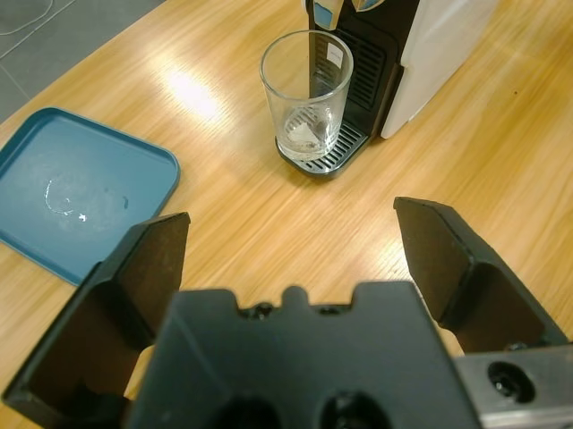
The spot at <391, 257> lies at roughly 0.263m from the camera.
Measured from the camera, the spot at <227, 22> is 0.384m away.
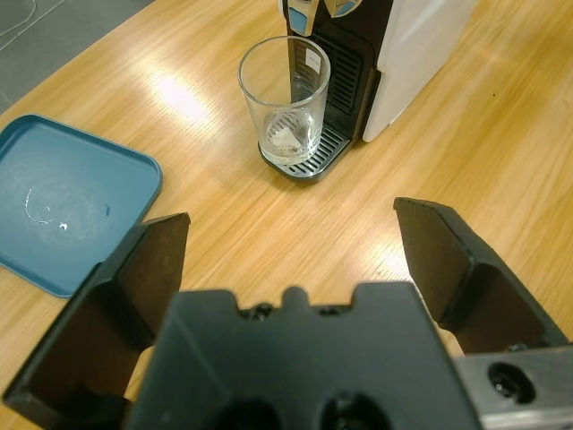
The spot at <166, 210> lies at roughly 0.291m from the camera.
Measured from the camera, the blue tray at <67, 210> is 0.292m away.
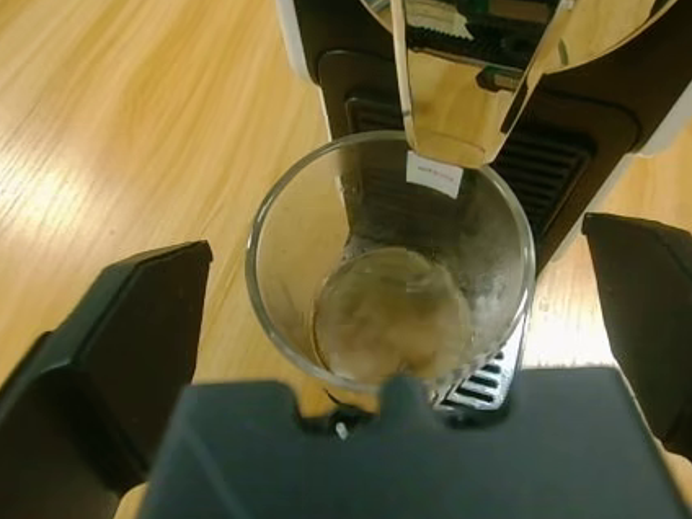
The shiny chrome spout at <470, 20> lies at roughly 0.073m from the camera.
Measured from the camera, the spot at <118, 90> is 0.300m away.
